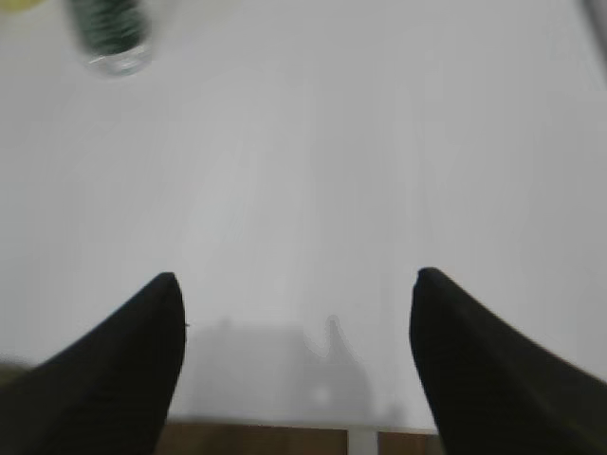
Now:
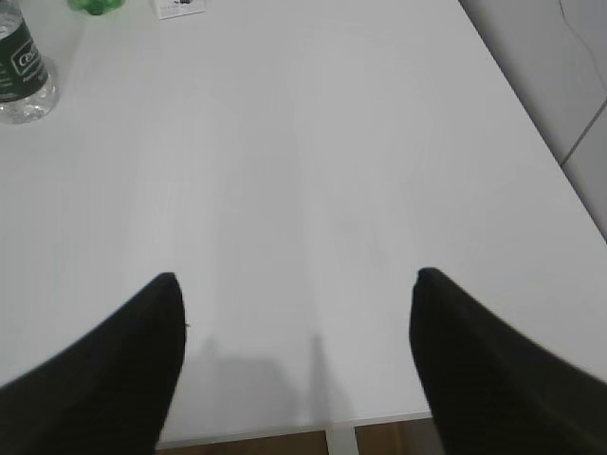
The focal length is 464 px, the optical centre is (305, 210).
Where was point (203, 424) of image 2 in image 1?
[239, 395]
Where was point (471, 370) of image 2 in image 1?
on the gripper
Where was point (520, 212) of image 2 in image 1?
out of view
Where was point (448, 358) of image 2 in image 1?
on the gripper
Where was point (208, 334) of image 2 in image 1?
[256, 309]
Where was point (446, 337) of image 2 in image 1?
on the gripper
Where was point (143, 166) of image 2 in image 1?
[220, 135]
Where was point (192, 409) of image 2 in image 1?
[231, 378]
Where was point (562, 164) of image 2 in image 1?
out of view
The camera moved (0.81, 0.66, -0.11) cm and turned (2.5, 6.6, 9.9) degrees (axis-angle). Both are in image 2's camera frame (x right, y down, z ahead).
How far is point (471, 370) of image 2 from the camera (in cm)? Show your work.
Same point in image 1: it moves with the camera, so can't triangulate
Estimated depth ≈ 8.4 cm
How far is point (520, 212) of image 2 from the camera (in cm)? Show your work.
Same point in image 1: out of view, so can't triangulate
Estimated depth ≈ 35.2 cm
